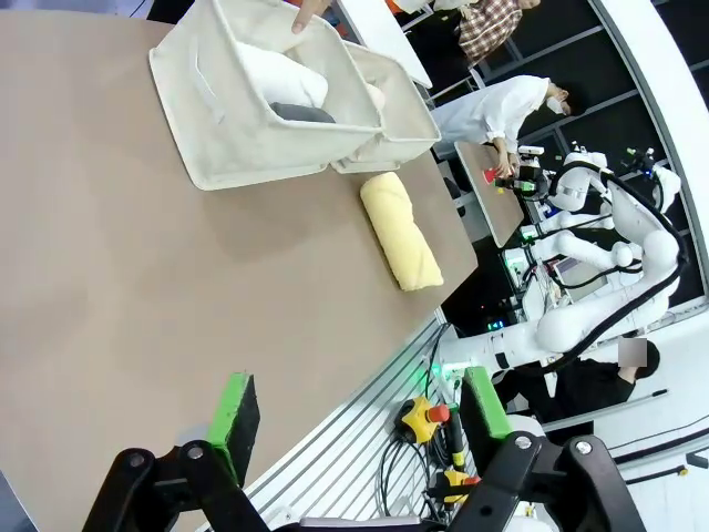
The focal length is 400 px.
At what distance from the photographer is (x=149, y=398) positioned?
12.34 inches

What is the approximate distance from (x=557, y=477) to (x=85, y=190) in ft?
1.348

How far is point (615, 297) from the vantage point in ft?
2.647

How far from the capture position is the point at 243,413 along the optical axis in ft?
0.390

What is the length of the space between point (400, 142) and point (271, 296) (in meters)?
0.372

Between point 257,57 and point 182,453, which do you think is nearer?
point 182,453

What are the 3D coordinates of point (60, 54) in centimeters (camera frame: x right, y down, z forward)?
(-33.0, -24.5, 31.4)

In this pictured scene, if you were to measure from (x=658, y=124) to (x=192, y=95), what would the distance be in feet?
12.978

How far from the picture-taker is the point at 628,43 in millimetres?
2586

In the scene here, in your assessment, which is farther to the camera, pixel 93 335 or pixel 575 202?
pixel 575 202

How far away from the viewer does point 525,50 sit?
3260 mm

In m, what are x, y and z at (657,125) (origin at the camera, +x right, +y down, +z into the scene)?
(2.795, -1.350, 2.748)

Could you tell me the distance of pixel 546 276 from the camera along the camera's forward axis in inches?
103.25

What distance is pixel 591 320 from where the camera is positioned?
82.5cm

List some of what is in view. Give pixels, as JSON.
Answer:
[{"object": "dark grey towel", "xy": [301, 112]}]

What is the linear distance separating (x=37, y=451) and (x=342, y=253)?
49.8cm

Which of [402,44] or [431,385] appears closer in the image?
[431,385]

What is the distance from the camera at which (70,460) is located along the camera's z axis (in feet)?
0.770
